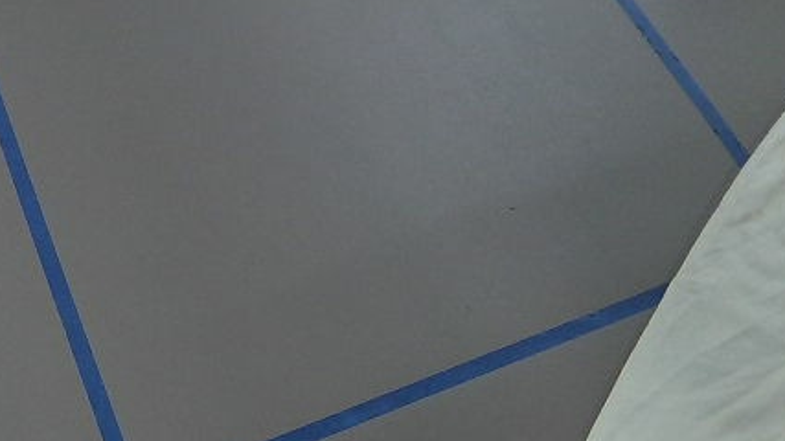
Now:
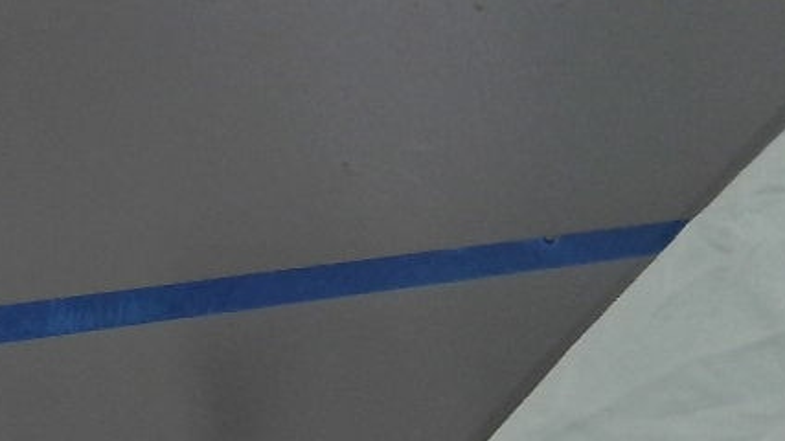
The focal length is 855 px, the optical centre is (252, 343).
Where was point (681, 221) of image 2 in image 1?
[666, 283]
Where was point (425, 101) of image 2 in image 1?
[500, 264]
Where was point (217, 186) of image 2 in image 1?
[408, 335]
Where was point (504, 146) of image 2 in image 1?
[550, 273]
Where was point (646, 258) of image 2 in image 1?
[652, 308]
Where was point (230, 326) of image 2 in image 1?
[436, 400]
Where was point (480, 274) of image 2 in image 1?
[559, 342]
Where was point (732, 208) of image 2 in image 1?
[693, 268]
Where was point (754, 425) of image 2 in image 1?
[749, 381]
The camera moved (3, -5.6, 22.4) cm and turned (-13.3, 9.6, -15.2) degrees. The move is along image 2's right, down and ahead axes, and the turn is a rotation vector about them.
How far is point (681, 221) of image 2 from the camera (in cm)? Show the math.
Same point in image 1: (666, 283)
Lens distortion: small
With the camera's turn undone = (666, 283) rotated by (13.3, -9.6, 15.2) degrees = (538, 180)
Parallax in x = 538 - 681 = -143 px
Pixels from centre = 538 - 252 = 286 px
Depth = (focal length × move right - pixels from centre × move ahead) / parallax = (855 × 3 - 286 × 22.4) / (-143) = (2565 - 6406.4) / (-143) = -3841.4 / (-143) = 26.9 cm
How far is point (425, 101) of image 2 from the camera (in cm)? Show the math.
Same point in image 1: (500, 264)
Lens distortion: small
With the camera's turn undone = (500, 264) rotated by (13.3, -9.6, 15.2) degrees = (397, 115)
Parallax in x = 397 - 425 = -28 px
Pixels from centre = 397 - 252 = 145 px
Depth = (focal length × move right - pixels from centre × move ahead) / parallax = (855 × 3 - 145 × 22.4) / (-28) = (2565 - 3248) / (-28) = -683 / (-28) = 24.4 cm
